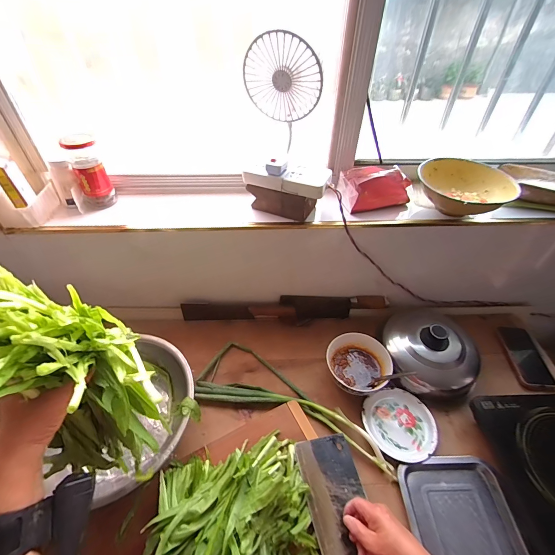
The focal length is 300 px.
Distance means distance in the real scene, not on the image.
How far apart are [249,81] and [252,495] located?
69.1cm

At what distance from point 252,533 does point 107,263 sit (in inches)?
27.46

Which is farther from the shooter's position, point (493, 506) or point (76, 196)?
point (76, 196)

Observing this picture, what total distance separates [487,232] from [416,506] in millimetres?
953

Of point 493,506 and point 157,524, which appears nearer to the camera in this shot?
point 157,524

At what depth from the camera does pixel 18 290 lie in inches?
10.92

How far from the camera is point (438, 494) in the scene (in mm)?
547

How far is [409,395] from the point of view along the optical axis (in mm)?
666

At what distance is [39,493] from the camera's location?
11.47 inches

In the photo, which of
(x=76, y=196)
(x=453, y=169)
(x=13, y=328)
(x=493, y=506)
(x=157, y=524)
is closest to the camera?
(x=13, y=328)

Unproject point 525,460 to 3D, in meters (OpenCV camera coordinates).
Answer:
(0.434, 0.320, 0.530)

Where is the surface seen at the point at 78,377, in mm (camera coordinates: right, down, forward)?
(-175, 88, 267)

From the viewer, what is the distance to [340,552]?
456 millimetres

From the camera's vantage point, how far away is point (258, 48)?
1.658ft

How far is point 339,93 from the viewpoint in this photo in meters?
0.618

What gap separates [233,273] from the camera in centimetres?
87.1

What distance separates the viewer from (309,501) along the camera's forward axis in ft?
1.641

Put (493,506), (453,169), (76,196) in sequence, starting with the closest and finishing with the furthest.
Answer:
(493,506) < (76,196) < (453,169)

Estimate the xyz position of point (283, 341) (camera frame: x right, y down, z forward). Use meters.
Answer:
(0.015, 0.163, 0.771)

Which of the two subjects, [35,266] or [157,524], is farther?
[35,266]

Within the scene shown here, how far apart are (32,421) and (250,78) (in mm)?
592

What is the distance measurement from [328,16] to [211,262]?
0.607 meters

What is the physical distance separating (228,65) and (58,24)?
36.3cm
